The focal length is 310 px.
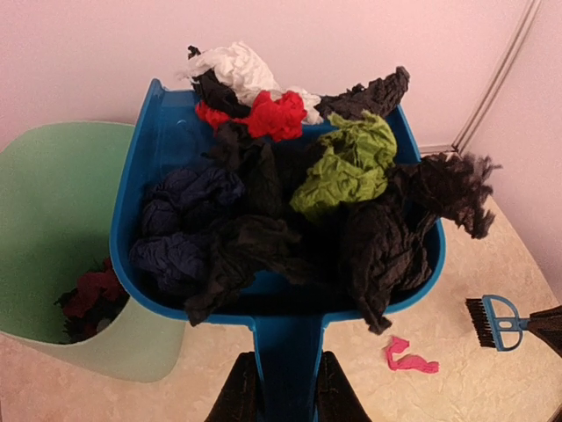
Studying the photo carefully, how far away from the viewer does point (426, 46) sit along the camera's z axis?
525mm

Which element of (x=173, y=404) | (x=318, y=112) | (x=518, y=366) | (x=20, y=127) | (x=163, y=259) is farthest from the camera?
(x=518, y=366)

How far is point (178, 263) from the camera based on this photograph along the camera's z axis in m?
0.083

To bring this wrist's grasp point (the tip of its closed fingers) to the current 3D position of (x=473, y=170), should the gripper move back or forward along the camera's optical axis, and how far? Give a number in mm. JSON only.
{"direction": "back", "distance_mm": 23}

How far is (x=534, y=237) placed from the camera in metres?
0.632

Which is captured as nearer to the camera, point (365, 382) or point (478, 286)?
point (365, 382)

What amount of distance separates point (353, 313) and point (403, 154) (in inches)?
2.94

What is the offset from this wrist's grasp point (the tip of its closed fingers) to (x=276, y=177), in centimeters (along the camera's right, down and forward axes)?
(-0.3, -6.2, 0.5)

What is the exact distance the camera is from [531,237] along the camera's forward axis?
25.15 inches

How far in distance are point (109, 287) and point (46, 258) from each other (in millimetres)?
96

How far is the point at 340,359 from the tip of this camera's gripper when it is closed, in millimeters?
364

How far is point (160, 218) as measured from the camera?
98mm

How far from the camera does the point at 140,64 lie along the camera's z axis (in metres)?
0.393

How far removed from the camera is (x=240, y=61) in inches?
4.53

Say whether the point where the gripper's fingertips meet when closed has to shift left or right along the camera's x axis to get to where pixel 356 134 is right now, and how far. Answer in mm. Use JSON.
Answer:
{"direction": "right", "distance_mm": 22}

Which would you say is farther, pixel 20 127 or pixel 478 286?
pixel 478 286

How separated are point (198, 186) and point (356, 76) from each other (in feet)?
1.757

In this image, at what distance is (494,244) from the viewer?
0.594 m

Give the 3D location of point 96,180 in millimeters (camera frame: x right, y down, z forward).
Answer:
(-213, -35, 312)

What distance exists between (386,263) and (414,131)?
0.755 m

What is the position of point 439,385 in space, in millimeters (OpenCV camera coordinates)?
(248, 273, 391)

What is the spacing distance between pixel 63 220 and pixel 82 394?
239 millimetres

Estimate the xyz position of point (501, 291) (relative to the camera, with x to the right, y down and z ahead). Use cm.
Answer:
(45.6, 16.5, 51.7)

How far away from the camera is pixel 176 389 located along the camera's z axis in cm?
34.8

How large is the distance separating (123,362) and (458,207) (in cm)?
25.3

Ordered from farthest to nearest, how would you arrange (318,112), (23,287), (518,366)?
(518,366)
(23,287)
(318,112)

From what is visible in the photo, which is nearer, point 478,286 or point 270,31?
point 270,31
